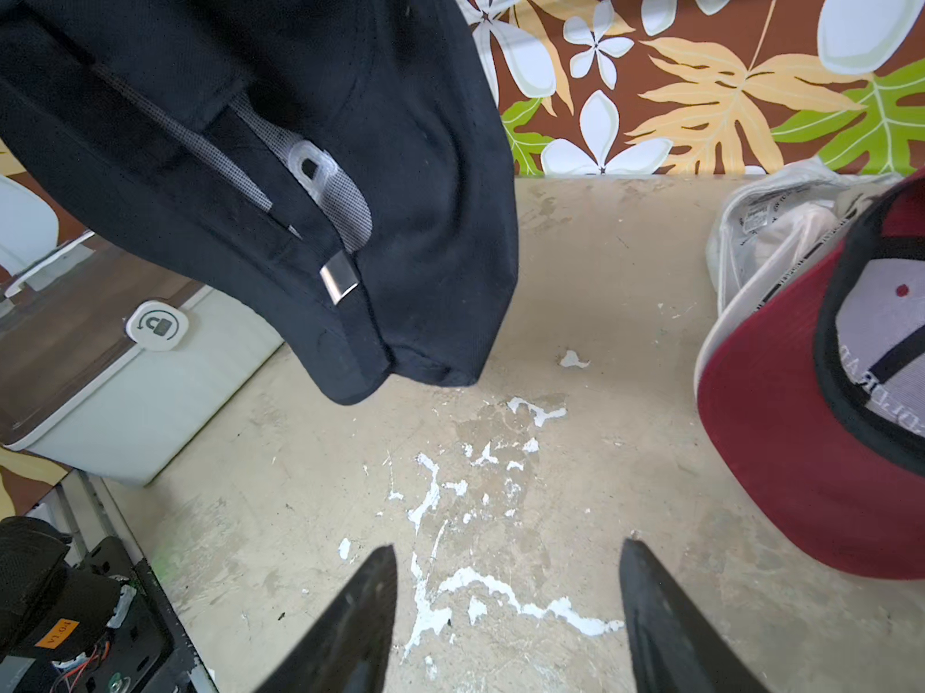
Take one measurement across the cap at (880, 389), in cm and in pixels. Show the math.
Real size ≈ 20.3 cm
Opposite edges: (880, 200), (880, 577)
Size in the image = 577 - 200 = 377 px
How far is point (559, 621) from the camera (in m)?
0.272
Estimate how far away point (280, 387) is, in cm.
53.6
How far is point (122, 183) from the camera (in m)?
0.166
